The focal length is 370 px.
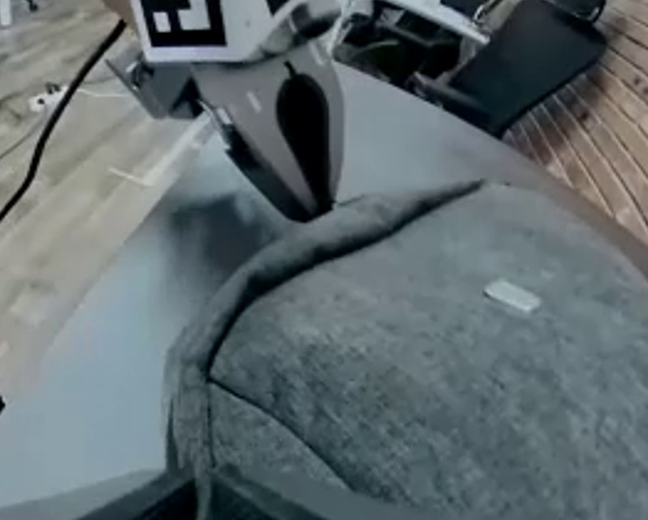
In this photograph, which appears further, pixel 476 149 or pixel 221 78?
pixel 476 149

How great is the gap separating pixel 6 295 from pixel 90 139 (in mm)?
784

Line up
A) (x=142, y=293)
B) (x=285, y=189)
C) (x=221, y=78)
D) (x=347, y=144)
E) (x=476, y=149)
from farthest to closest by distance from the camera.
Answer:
(x=476, y=149) → (x=347, y=144) → (x=285, y=189) → (x=142, y=293) → (x=221, y=78)

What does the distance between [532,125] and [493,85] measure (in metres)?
0.246

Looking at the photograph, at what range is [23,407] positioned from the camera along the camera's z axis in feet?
0.424

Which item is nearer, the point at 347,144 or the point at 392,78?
the point at 347,144

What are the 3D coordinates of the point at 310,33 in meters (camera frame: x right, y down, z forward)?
(-0.002, -0.117, 0.182)

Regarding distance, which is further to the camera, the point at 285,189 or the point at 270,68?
the point at 285,189

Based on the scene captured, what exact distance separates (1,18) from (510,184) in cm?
292.4

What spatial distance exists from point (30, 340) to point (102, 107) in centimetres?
116.9

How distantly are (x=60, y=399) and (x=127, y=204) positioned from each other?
1199 millimetres

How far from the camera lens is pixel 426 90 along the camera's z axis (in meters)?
0.985

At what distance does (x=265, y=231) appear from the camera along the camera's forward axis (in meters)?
0.261

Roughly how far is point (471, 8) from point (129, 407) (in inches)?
80.19

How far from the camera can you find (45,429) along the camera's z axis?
129mm

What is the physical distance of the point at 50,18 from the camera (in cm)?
185.5

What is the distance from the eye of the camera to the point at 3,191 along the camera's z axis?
0.981m

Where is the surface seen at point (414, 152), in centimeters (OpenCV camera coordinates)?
(10.7, -12.4, 44.4)

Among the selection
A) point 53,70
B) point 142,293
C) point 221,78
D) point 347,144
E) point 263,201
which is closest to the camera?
point 221,78

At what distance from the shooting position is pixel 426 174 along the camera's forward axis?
418 mm

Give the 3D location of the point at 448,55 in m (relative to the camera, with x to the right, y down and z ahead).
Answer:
(0.648, -0.982, 1.775)

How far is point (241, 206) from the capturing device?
0.269m

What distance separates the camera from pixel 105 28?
1.950 m
